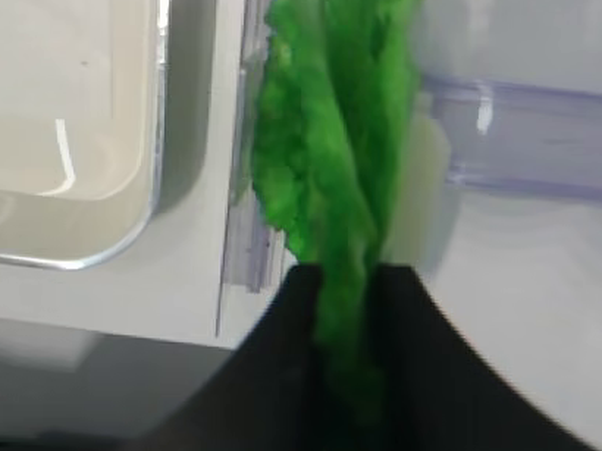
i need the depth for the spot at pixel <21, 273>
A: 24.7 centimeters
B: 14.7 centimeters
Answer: A: 24.7 centimeters
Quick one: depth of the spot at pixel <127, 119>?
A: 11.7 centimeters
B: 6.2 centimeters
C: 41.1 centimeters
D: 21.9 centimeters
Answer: D: 21.9 centimeters
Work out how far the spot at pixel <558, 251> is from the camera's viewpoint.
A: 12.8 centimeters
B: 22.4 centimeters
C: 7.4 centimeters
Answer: B: 22.4 centimeters
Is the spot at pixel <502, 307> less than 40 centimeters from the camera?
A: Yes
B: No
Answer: A: Yes
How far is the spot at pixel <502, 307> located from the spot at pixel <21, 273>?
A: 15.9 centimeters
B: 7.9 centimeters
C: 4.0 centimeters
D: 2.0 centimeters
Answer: A: 15.9 centimeters
